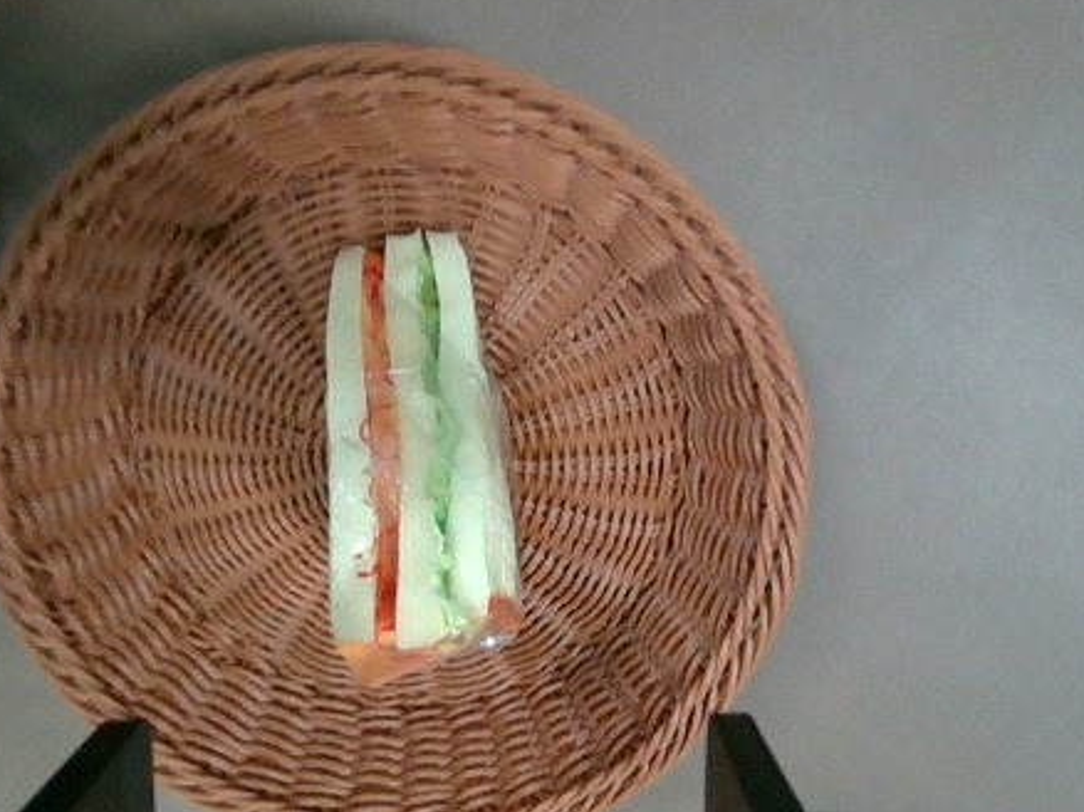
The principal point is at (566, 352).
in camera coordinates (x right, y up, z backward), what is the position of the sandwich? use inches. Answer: (-1.6, -2.6, -10.6)
